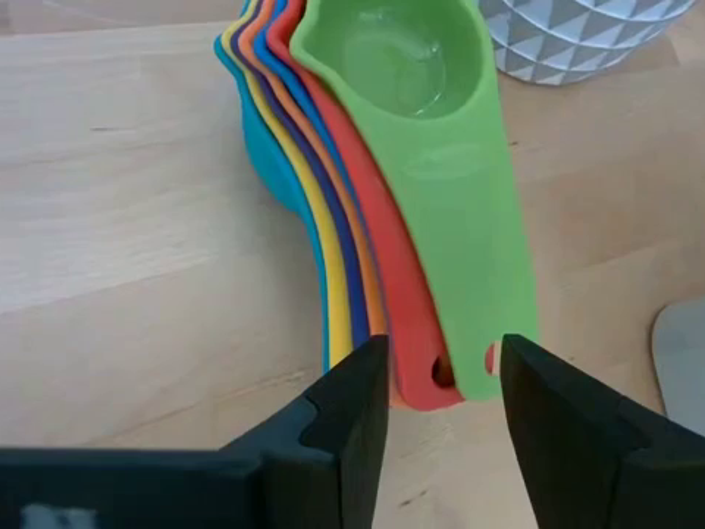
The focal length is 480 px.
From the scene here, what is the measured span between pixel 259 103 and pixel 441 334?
3.17 inches

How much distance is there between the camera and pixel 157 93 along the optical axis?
0.185 meters

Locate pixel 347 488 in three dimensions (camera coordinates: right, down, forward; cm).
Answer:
(-0.1, 3.0, 6.3)

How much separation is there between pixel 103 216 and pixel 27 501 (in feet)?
0.490

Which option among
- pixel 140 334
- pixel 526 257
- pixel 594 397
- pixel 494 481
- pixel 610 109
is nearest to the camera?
pixel 594 397

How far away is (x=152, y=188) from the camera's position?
0.583ft

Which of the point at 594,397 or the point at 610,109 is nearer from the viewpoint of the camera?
the point at 594,397

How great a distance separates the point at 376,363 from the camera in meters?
0.088

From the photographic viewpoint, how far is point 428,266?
0.122m

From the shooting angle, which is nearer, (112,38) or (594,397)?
(594,397)

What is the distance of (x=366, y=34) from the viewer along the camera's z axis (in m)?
0.139

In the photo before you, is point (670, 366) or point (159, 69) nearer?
point (159, 69)

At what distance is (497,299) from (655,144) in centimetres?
19.0

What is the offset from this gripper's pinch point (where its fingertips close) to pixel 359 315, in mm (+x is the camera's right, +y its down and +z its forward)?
(-19, -6, 22)

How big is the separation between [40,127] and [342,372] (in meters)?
0.151

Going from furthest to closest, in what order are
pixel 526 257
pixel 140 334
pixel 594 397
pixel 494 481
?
1. pixel 494 481
2. pixel 140 334
3. pixel 526 257
4. pixel 594 397

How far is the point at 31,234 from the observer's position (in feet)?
0.541

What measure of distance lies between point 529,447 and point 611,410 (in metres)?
0.023

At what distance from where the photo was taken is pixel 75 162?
0.172m

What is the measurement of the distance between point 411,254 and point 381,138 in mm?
31

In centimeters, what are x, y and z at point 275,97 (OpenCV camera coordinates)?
(-2.1, -4.5, 13.2)

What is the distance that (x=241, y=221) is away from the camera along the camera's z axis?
0.603 feet

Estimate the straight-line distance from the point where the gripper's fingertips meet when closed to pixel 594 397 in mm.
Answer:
41

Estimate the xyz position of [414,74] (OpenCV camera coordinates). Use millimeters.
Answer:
(19, -57, 142)

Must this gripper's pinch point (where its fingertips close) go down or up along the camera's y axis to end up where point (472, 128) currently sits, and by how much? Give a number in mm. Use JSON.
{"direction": "up", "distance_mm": 58}

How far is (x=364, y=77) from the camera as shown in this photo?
0.139 m

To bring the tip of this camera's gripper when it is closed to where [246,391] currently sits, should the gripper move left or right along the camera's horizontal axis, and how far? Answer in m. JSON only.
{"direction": "left", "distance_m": 0.058}
